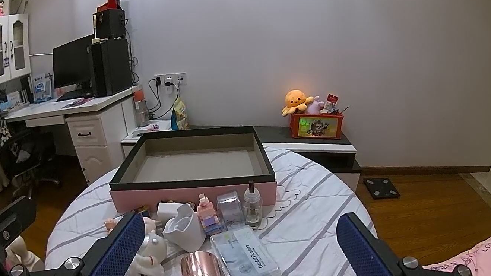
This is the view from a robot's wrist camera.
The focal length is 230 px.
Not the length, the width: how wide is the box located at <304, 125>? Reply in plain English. That'd be about 148 millimetres.
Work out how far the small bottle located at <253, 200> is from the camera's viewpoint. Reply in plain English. Estimated at 327 millimetres.
